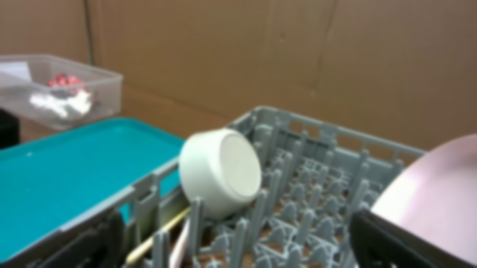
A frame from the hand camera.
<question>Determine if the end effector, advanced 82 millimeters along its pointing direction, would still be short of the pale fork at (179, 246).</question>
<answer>Yes</answer>
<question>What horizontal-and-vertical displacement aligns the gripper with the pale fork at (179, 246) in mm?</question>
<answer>left 62, then down 147</answer>
